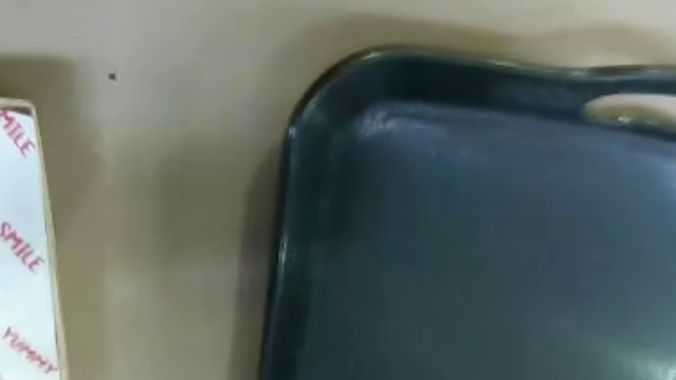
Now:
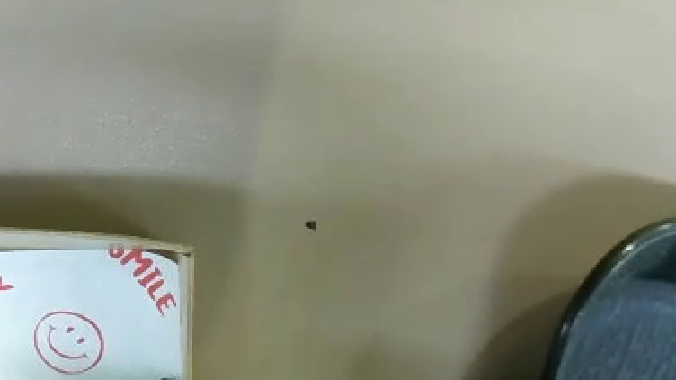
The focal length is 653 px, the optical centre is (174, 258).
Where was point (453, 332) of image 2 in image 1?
[238, 155]
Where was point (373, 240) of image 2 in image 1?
[167, 86]
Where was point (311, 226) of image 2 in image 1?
[112, 77]
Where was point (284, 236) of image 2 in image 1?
[100, 87]
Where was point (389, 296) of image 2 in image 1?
[183, 127]
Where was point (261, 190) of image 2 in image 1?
[83, 52]
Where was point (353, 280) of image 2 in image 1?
[154, 115]
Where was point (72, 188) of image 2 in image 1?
out of view
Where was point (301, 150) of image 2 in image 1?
[110, 23]
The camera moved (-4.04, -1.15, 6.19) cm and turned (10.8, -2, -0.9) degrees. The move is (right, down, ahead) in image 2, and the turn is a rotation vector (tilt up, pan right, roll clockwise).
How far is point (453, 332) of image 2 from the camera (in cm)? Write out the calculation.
Match in image 1: (238, 155)
Lens distortion: too large to triangulate
Estimated depth ≈ 15.0 cm
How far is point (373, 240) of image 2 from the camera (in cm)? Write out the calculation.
Match in image 1: (167, 86)
Lens distortion: small
With the camera's turn undone = (167, 86) rotated by (-10.8, 2, 0.9) degrees = (191, 213)
Disparity in x = 191 − 373 = -182 px
Pixels from centre = 191 − 174 = 17 px
Depth = (focal length × move right − pixels from centre × move ahead) ÷ disparity = (653 × (-4.04) − 17 × 6.19) ÷ (-182) = (-2638.12 − 105.23) ÷ (-182) = -2743.35 ÷ (-182) = 15.1 cm
